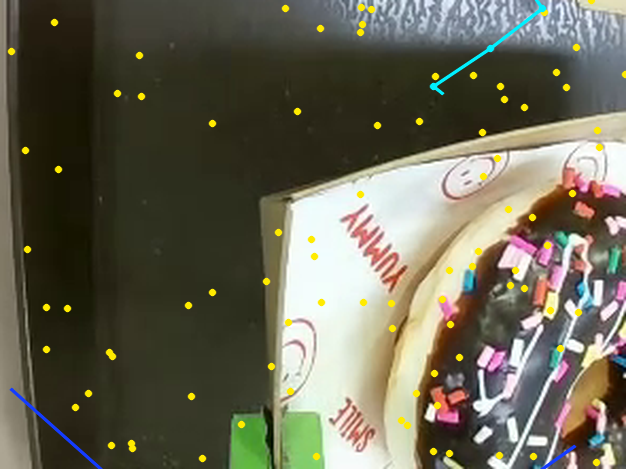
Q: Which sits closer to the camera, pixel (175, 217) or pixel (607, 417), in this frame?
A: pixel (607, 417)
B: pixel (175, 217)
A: A: pixel (607, 417)
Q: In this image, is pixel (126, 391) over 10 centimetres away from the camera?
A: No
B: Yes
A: B: Yes
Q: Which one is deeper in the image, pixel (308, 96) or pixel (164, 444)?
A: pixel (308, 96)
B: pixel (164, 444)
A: B: pixel (164, 444)
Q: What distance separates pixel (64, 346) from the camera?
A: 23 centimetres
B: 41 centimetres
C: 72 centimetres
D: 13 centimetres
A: A: 23 centimetres
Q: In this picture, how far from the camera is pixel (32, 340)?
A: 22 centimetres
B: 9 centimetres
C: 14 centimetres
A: A: 22 centimetres
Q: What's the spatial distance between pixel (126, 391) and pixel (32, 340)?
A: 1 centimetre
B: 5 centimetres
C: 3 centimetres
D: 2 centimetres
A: B: 5 centimetres
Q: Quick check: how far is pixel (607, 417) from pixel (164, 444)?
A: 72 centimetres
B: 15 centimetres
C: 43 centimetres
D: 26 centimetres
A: B: 15 centimetres
